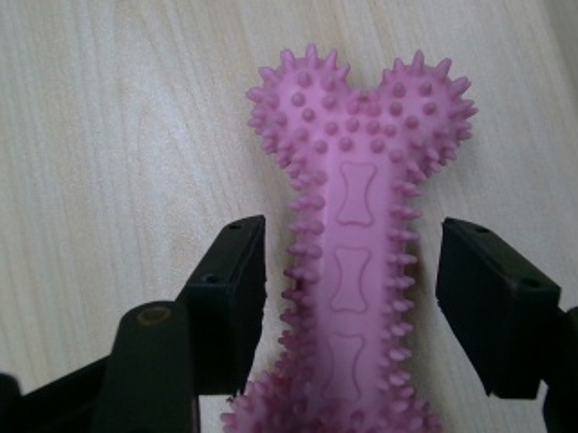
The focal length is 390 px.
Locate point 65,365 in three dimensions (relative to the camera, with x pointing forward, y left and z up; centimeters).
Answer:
(12.9, 7.1, -4.7)

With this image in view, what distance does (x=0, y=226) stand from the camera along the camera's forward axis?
134 millimetres

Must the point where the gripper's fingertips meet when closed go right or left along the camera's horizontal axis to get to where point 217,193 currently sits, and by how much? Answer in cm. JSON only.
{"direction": "left", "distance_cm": 3.9}

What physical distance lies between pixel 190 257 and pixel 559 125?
12.3 centimetres

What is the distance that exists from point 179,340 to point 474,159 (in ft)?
0.33

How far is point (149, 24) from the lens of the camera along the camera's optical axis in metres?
0.13

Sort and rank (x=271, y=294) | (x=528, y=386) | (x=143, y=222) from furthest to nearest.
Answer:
(x=143, y=222) > (x=271, y=294) > (x=528, y=386)

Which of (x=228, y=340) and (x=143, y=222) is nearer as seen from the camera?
(x=228, y=340)

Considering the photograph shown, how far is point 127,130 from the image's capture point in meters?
0.13

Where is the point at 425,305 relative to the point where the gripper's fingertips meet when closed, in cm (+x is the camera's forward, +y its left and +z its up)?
(0.7, -2.6, -2.1)

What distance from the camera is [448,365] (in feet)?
0.38

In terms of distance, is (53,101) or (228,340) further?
(53,101)

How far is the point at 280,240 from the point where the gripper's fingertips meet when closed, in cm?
2.2

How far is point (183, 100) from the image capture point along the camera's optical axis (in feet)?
0.43

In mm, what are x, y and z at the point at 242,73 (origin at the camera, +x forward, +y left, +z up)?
(129, 15, 47)

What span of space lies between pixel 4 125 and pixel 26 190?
24 millimetres

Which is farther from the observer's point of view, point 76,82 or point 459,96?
point 76,82

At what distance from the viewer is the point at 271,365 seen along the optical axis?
0.333ft

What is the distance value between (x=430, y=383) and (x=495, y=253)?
0.06 m

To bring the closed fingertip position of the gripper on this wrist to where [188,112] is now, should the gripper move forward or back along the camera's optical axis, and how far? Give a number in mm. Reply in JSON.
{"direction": "forward", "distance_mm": 18}

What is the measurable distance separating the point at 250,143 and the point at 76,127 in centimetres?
5.8

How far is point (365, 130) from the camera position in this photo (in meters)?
0.10

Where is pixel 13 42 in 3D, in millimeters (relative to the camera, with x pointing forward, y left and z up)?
(138, 93, 59)

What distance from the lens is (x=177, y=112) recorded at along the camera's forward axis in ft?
0.43

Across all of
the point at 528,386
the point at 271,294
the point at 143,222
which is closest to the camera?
the point at 528,386

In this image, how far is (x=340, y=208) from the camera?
96mm

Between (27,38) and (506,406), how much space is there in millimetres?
194
